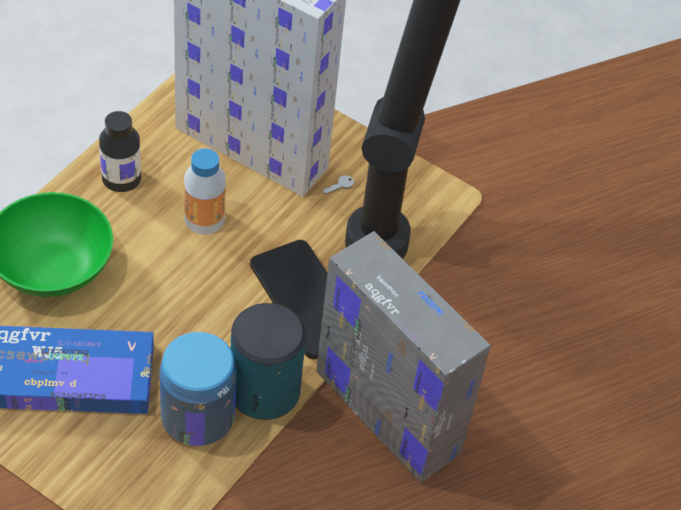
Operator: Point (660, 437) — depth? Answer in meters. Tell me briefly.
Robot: Close to 1.58 m.
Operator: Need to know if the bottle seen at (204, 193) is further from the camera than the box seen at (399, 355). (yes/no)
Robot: yes
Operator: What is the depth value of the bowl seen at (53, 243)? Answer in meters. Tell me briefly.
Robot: Roughly 1.66 m from the viewpoint.
